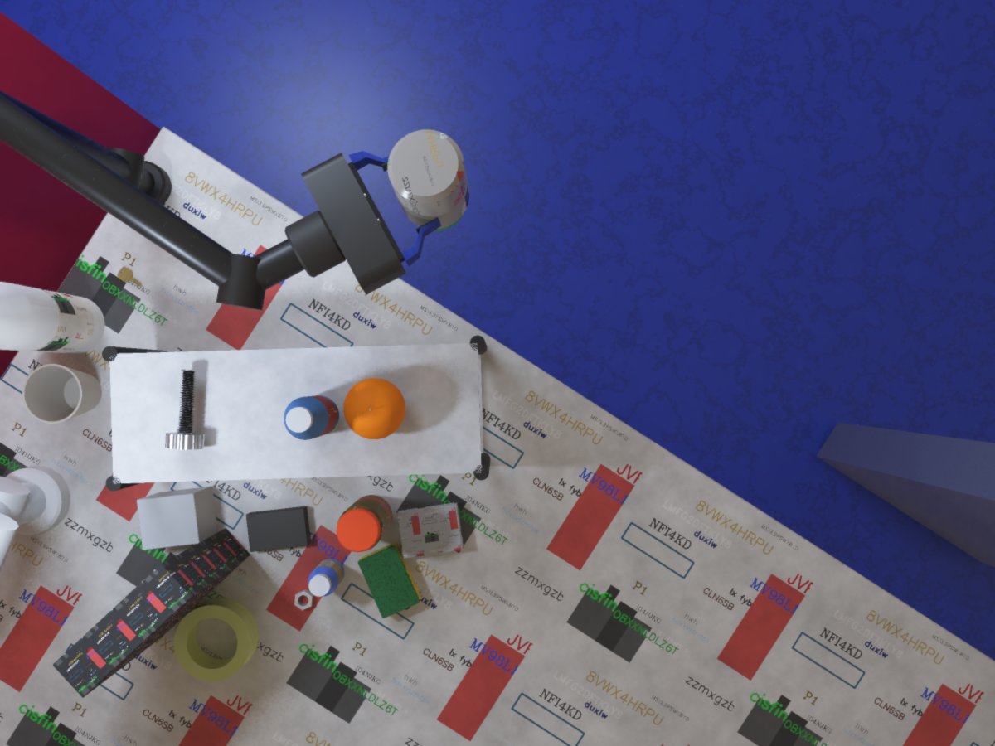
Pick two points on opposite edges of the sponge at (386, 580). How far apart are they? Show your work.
Actual size ~ 6.4 cm
Opposite edges: (370, 588), (408, 571)
Size in pixels = sqrt((408 - 370)**2 + (588 - 571)**2) = 42 px
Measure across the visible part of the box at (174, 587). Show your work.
Actual size ~ 32.1 cm
Opposite edges: (70, 684), (232, 534)
Size in pixels = sqrt((232 - 70)**2 + (684 - 534)**2) = 221 px
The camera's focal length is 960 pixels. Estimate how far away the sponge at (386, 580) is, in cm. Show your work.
Depth = focal length * actual size / size in pixels = 960 * 6.4 / 42 = 146.3 cm
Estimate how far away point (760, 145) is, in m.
2.34
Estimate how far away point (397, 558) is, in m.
1.45
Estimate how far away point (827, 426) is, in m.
2.34
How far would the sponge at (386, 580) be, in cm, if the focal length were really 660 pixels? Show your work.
Depth = focal length * actual size / size in pixels = 660 * 6.4 / 42 = 100.6 cm
